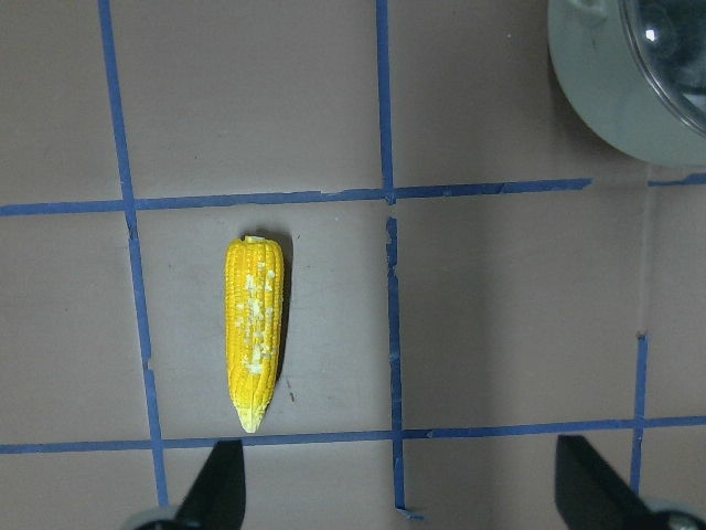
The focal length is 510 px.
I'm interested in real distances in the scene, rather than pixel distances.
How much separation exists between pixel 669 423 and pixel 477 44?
41.3cm

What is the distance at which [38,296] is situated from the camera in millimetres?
487

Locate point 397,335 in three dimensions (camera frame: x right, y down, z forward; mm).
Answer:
(40, 66, 495)

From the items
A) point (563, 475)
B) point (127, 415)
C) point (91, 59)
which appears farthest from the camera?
point (127, 415)

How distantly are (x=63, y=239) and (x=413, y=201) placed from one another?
327 millimetres

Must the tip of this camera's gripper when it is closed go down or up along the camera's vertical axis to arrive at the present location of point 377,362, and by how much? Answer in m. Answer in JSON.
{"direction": "down", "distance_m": 0.036}

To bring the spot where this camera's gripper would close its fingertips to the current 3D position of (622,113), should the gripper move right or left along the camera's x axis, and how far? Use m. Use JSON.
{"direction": "right", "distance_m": 0.185}

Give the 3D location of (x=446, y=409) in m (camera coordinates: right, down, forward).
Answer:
(0.090, 0.141, 0.508)

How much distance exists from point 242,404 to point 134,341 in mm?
126

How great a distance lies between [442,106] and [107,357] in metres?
0.396

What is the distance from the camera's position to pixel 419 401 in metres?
0.506

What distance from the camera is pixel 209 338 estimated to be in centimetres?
49.5

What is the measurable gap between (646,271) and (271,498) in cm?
43.2

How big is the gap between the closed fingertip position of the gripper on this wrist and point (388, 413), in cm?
36.0

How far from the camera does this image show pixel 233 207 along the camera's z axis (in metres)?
0.472

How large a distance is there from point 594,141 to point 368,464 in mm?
376

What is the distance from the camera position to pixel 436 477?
0.521m

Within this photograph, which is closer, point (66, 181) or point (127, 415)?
point (66, 181)

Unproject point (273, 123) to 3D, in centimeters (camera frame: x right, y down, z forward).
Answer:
(-7.4, -12.9, 45.9)

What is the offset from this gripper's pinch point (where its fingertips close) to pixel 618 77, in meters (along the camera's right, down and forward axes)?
(0.171, -0.189, 0.196)

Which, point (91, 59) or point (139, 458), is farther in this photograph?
point (139, 458)

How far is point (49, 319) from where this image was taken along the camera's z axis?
49.1 centimetres

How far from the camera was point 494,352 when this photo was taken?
19.59 inches

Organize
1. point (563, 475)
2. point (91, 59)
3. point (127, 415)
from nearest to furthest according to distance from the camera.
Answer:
1. point (563, 475)
2. point (91, 59)
3. point (127, 415)

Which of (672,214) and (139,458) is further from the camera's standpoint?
(139,458)

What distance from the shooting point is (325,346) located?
1.630ft

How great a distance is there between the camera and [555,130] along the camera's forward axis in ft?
1.510
